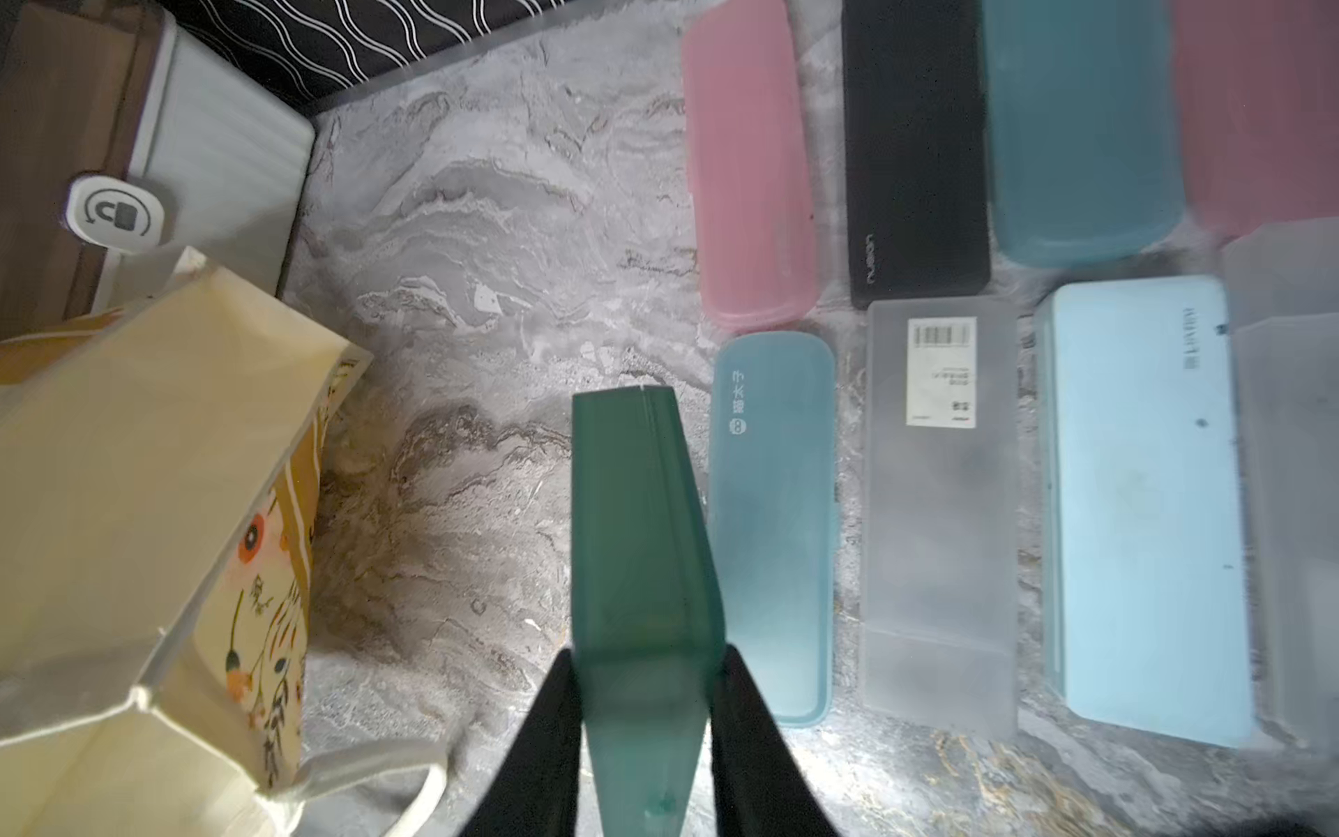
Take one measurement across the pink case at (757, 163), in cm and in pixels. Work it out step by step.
Physical size ~ 8.2 cm
Opposite edges: (687, 172), (808, 157)
Size in the image = sqrt((808 - 687)**2 + (172 - 157)**2) = 122 px
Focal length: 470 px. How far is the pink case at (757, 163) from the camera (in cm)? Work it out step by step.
Distance from the camera = focal length * physical size / size in the image = 470 * 8.2 / 122 = 31.6 cm
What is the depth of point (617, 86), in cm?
37.1
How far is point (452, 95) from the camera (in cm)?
43.8
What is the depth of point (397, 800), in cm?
37.7
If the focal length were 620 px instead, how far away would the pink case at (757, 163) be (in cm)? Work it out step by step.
Distance from the camera = focal length * physical size / size in the image = 620 * 8.2 / 122 = 41.7 cm
